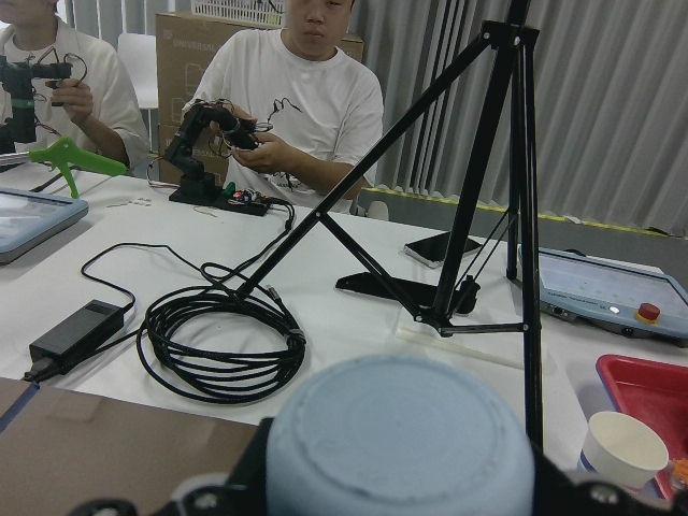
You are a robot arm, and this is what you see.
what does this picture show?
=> it shows people handling small black robot arms at a white table with a tripod, a coiled cable and other gear on it.
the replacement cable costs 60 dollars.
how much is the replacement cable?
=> the replacement cable is 60 dollars.
How far away does the point located at (397,440) sit from the point where this was shot?
=> 111 millimetres
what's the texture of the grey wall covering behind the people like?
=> vertical folds or pleats
how much further back is the point at (473,203) compared to the point at (61,430)
=> 201 millimetres
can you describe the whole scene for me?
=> two people in white tops are sitting at a white table, each with a small black robot arm in front of them. a coiled black cable, a power adapter, a black tripod and some tablet-like devices are spread over the table. there's a paper cup and a red tray on the right, and a rounded pale blue object up close at the bottom.
